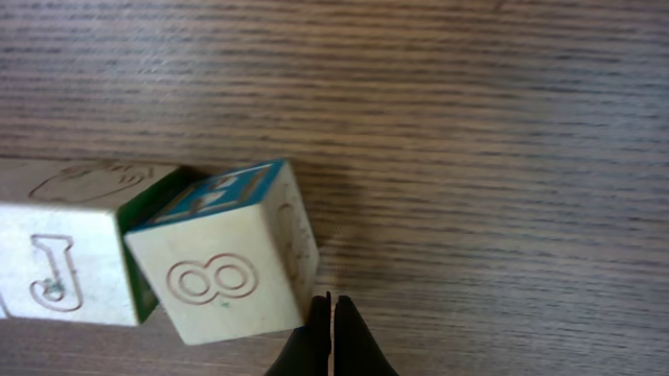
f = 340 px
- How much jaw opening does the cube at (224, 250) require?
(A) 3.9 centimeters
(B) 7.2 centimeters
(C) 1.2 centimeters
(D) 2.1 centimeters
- A
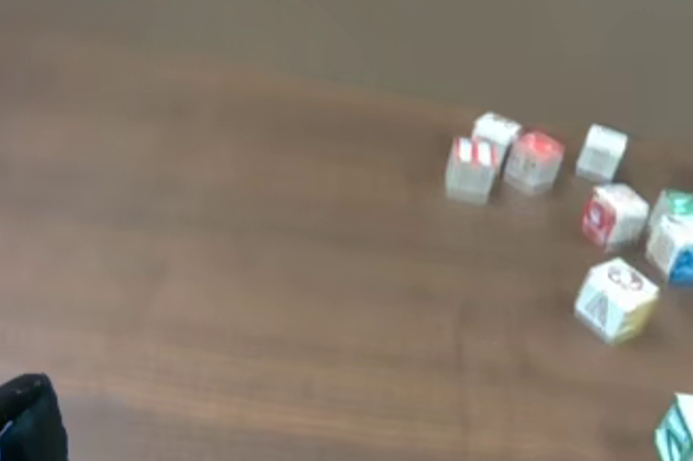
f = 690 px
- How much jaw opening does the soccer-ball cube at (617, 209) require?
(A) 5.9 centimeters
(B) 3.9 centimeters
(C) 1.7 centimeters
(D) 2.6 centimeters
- B
